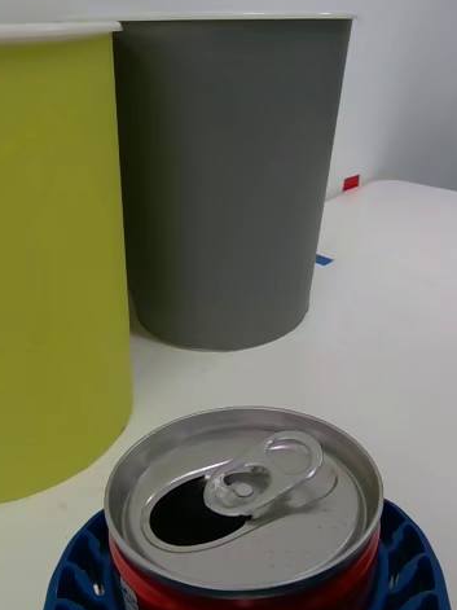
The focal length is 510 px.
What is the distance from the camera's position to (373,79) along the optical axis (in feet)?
2.315

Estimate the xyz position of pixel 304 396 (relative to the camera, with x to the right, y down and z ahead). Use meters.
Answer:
(0.055, 0.066, 0.359)

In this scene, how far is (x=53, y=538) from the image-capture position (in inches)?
10.45

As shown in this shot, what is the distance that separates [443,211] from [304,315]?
0.335 metres

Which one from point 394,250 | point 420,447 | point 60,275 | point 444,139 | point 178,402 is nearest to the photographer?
point 60,275

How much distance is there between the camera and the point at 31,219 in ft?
0.736

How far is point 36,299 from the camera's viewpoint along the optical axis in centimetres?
24.1

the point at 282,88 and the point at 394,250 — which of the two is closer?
the point at 282,88

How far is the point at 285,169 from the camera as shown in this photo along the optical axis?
351mm

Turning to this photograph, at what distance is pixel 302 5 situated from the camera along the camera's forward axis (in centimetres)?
56.6

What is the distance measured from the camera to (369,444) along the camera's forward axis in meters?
0.314

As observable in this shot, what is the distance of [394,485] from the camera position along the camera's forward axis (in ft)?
0.932

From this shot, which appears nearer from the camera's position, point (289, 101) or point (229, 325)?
point (289, 101)

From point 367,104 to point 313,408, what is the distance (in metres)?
0.526

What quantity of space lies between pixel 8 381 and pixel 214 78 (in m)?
0.202

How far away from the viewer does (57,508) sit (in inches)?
11.13

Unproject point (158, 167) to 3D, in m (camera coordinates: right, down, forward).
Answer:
(-0.045, -0.089, 0.339)

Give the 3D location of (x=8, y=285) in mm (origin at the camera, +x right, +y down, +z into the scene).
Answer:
(-97, -8, 229)

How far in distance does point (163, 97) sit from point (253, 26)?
0.065 metres

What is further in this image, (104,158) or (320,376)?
(320,376)

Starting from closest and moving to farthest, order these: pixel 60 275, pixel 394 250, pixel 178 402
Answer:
pixel 60 275, pixel 178 402, pixel 394 250

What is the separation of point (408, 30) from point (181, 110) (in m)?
0.567

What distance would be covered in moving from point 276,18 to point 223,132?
6.8 cm
